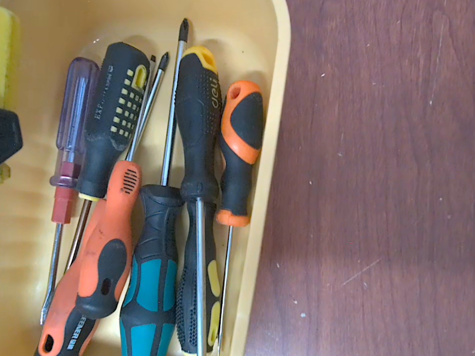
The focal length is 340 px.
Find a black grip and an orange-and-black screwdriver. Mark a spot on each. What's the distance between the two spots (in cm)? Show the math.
Black grip: pixel (112, 114), depth ≈ 20.3 cm
Orange-and-black screwdriver: pixel (242, 125), depth ≈ 18.7 cm
Difference in the image plane ≈ 7.8 cm
Depth difference = 20.3 - 18.7 = 1.6 cm
Total distance = √(difference in the image plane² + depth difference²) = √(7.8² + 1.6²) = 8.0 cm
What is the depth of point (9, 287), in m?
0.212
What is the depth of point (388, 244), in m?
0.196
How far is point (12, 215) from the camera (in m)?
0.209
